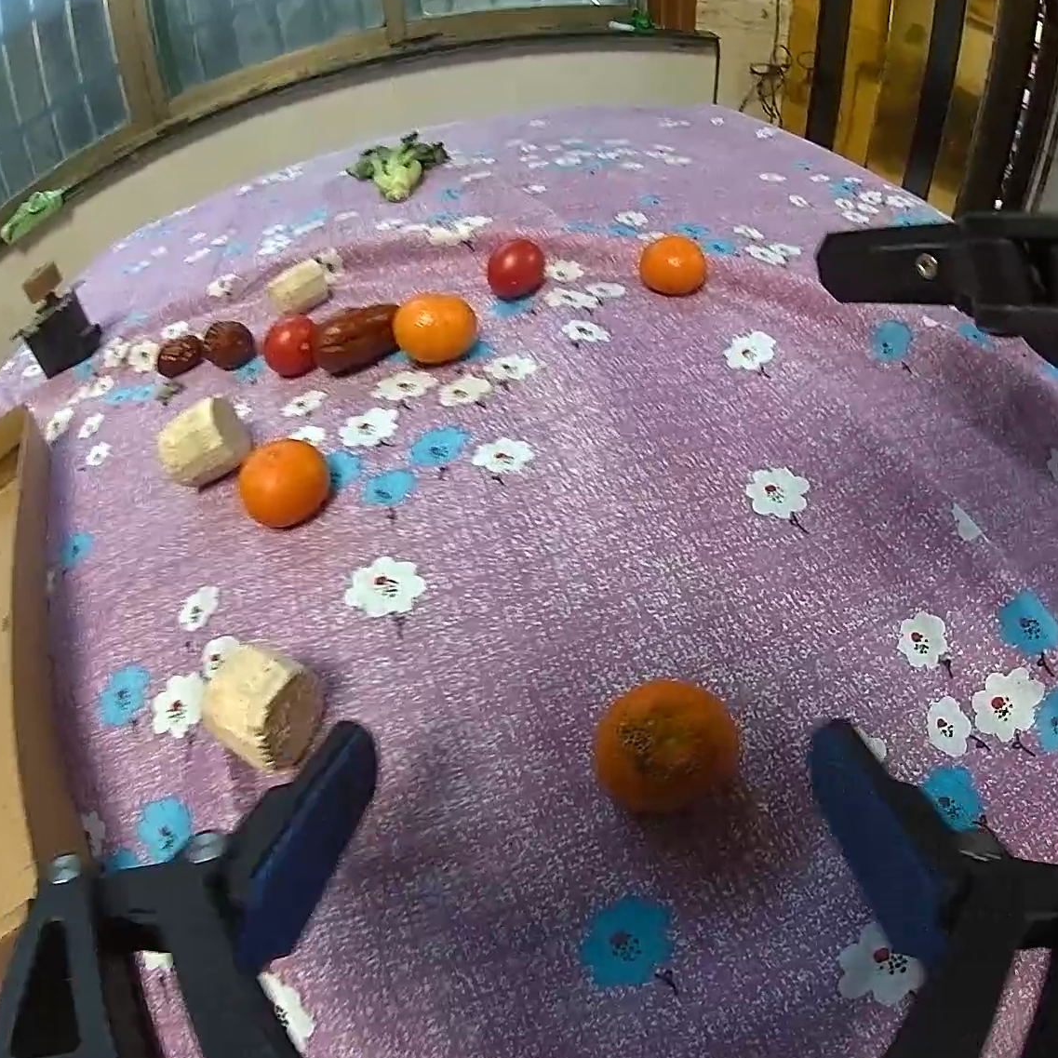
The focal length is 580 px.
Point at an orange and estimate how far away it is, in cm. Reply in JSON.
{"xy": [668, 738], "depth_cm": 12.2}
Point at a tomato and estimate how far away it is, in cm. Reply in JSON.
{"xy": [518, 268], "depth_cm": 25.4}
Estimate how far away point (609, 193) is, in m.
0.37
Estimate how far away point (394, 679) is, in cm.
15.5
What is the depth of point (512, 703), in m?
0.15
